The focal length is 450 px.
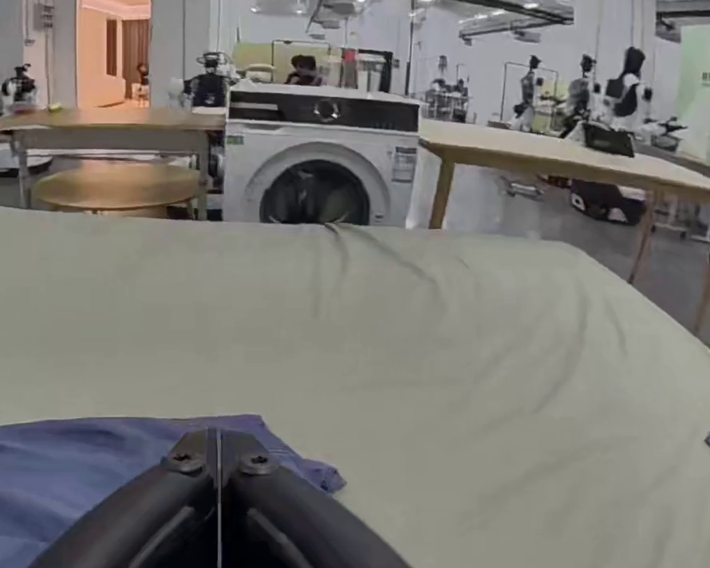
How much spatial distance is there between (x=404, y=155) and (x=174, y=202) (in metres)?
0.810

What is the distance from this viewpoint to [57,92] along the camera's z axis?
16.439 ft

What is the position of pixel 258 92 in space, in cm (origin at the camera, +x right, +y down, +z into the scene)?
(-25.7, -55.1, 120.5)

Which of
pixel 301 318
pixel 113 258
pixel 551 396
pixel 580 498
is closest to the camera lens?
pixel 580 498

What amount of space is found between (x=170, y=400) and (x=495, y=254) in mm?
736

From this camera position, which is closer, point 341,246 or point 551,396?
point 551,396

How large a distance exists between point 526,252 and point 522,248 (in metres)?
0.028

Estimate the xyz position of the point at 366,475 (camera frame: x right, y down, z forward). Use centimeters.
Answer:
(1.8, 17.0, 39.2)

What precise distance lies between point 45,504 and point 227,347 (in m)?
0.295

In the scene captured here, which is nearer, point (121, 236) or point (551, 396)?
point (551, 396)

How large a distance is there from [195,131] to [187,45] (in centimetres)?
505.8

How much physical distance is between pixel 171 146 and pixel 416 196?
839 mm

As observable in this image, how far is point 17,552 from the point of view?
8.61 inches

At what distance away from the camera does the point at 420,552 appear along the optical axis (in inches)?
12.82

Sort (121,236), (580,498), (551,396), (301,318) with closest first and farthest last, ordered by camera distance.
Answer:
(580,498) < (551,396) < (301,318) < (121,236)

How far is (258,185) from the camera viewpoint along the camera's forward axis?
132.2 cm

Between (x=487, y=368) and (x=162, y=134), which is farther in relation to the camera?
(x=162, y=134)

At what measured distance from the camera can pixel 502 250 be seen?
3.245ft

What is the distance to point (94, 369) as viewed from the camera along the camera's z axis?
43.7cm

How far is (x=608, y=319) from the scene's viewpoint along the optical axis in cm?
74.8

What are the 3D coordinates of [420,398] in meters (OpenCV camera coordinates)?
(0.076, 0.127, 0.504)

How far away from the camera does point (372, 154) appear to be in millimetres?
1326

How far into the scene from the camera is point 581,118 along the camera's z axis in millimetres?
4731
